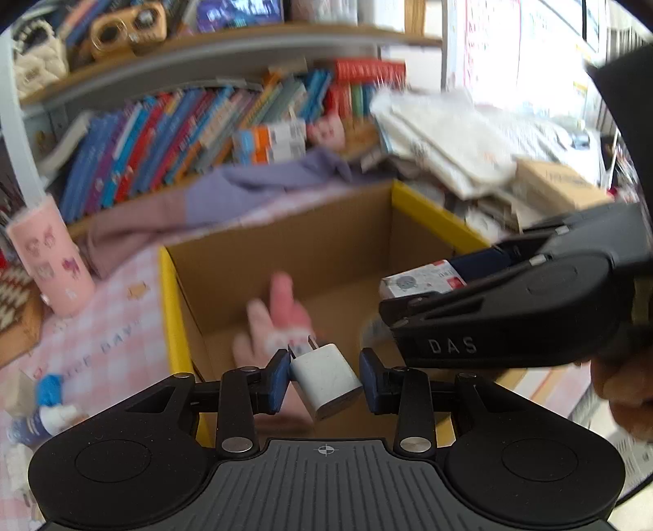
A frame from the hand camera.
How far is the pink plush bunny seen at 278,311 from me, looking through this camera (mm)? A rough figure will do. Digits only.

281

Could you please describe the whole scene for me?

A black gripper is holding a white plug-in charger above an open cardboard box with yellow edges, which has a pink plush toy inside. Another black gripper reaches in from the right, holding a small box, and a hand is visible beside it. Around them are a pink checkered cloth, a shelf full of colorful books and assorted clutter.

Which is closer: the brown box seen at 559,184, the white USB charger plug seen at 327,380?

white USB charger plug

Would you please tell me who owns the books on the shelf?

I'm sorry, but the photo can't show who owns the books.

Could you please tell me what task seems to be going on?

It looks like small items are being moved into or out of an open box with two grippers.

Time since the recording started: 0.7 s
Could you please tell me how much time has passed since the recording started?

It has been 0.7 s since the recording started.

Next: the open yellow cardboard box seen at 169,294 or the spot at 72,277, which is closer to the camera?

open yellow cardboard box seen at 169,294

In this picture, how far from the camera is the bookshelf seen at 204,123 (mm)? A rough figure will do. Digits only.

511

